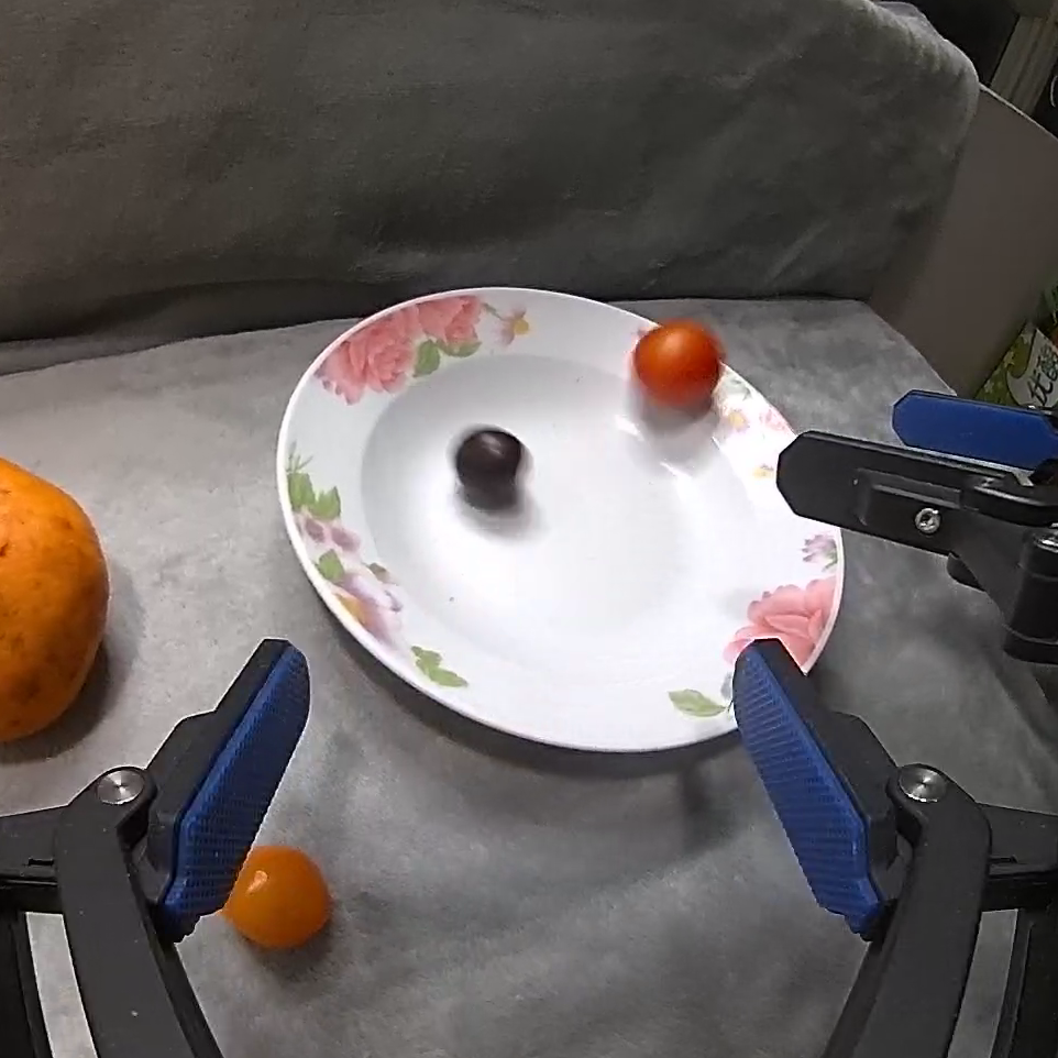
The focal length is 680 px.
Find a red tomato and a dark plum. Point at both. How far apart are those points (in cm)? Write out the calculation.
Red tomato: at (679, 362), depth ≈ 22.9 cm
Dark plum: at (488, 466), depth ≈ 20.6 cm
Difference across the image ≈ 7.4 cm
Depth difference = 22.9 - 20.6 = 2.3 cm
Straight-line distance = sqrt(difference across the image^2 + depth difference^2) = sqrt(7.4^2 + 2.3^2) = 7.7 cm
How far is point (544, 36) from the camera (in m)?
0.213
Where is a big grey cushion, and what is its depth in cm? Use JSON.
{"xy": [316, 90], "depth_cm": 19.2}
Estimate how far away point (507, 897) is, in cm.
13.7
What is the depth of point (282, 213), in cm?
22.1
